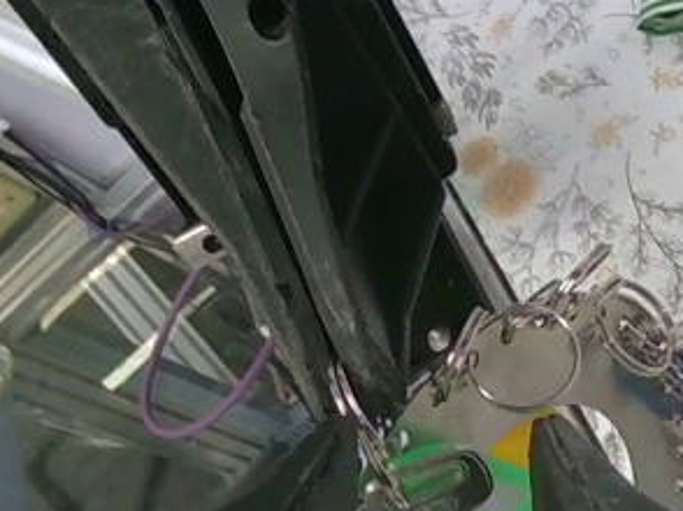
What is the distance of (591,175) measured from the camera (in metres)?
0.52

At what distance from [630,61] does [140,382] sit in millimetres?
433

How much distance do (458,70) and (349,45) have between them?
45.0 centimetres

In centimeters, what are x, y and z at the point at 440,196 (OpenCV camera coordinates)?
(2.4, -1.4, 22.0)

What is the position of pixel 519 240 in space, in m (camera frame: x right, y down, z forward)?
(0.107, -0.009, 0.538)

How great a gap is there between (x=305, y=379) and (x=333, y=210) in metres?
0.04

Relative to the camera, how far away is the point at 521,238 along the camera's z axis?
21.13 inches

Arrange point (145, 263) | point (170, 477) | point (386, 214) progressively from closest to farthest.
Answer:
point (386, 214) → point (170, 477) → point (145, 263)

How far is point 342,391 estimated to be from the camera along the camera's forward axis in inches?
6.55

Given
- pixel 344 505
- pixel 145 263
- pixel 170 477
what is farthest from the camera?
pixel 145 263

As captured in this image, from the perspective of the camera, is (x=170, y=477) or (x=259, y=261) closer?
(x=259, y=261)

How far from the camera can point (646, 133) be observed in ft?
1.68

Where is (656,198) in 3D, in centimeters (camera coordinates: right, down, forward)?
(17.3, -3.2, 48.8)

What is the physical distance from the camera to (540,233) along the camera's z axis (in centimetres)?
52.9

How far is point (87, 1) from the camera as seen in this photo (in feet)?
0.61

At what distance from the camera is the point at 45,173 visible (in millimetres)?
826

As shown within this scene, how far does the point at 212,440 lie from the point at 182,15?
489 mm

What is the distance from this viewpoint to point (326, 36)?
7.80 inches

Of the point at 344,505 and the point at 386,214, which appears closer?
the point at 344,505

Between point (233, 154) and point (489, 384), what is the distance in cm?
6.6

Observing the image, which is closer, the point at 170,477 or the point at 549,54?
the point at 549,54

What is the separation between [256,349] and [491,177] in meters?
0.20

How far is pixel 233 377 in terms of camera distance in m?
0.65
